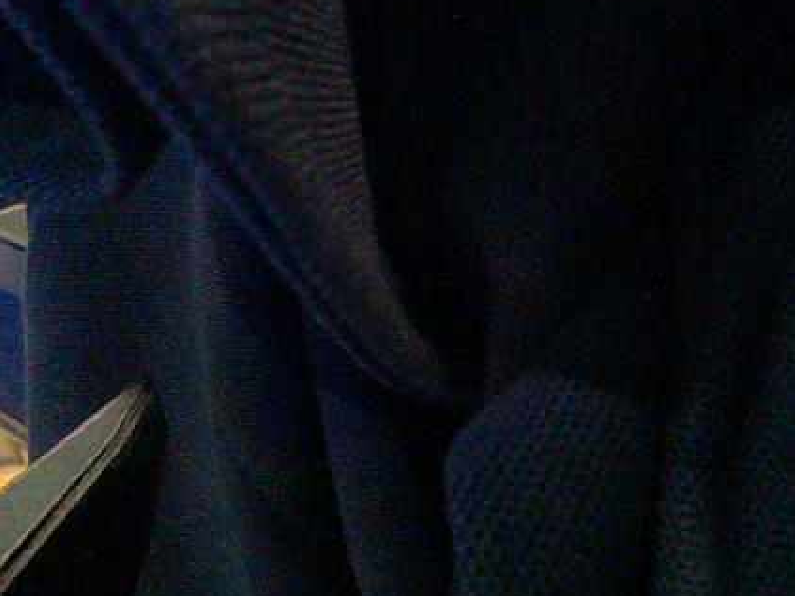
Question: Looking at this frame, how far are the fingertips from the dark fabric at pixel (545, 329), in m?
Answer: approx 0.027 m

